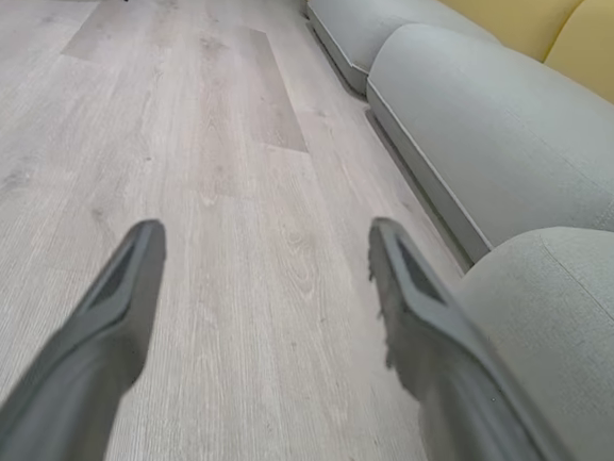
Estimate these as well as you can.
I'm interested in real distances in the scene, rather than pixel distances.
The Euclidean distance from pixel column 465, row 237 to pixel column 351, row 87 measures 107 centimetres.
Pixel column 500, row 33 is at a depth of 212 centimetres.
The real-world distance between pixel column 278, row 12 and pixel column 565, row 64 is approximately 161 centimetres.
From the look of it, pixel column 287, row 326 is 87 centimetres from the camera.
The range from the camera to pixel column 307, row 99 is 178 centimetres.
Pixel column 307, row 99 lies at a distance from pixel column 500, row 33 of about 95 centimetres.
